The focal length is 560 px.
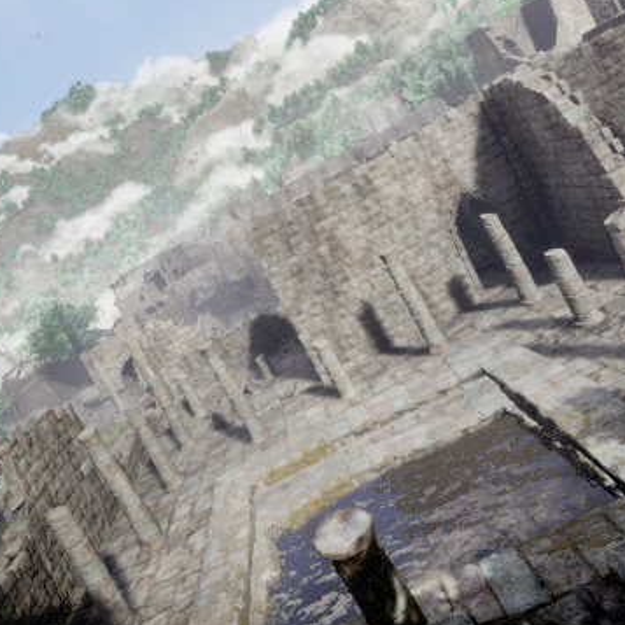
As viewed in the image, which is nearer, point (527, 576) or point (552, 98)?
point (527, 576)

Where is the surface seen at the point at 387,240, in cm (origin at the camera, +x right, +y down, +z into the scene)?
(279, -283, 2187)

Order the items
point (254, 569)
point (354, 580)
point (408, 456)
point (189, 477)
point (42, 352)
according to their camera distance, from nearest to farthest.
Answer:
point (354, 580) → point (254, 569) → point (408, 456) → point (189, 477) → point (42, 352)

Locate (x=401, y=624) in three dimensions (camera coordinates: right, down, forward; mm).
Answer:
(800, 2914, 5651)

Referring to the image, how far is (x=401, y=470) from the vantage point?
14643 millimetres

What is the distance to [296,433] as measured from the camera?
19183 mm

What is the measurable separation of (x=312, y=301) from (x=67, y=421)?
10.1 meters

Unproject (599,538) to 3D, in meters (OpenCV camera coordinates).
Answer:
(4.18, 3.30, 9.10)

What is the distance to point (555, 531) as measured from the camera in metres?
9.61

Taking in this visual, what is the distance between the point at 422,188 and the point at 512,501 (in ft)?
42.7

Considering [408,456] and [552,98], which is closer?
[408,456]

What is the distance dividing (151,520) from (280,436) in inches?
200

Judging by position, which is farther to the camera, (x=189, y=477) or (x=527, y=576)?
(x=189, y=477)

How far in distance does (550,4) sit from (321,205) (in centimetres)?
2746

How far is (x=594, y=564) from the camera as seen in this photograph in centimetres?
870

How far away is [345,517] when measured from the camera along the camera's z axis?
570 centimetres

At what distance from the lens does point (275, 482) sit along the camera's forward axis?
16.9 metres

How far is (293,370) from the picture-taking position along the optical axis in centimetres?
2627

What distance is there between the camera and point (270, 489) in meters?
17.0

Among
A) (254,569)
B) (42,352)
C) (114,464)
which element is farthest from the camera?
(42,352)

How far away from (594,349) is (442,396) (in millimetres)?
4074

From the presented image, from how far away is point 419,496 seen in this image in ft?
43.7

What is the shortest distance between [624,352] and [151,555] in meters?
13.5
